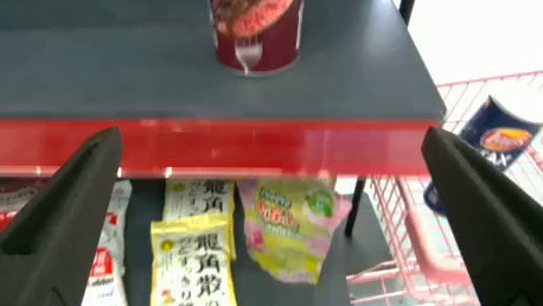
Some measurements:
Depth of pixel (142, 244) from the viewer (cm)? Somewhere near 64 centimeters.
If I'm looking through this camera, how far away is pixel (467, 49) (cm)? Roughly 209 centimeters from the viewpoint.
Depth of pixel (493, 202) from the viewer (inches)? It's about 4 inches away.
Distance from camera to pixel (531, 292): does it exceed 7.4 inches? No.
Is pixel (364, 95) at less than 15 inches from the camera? Yes.
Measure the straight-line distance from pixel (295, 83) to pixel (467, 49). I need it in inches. Around 83 inches.
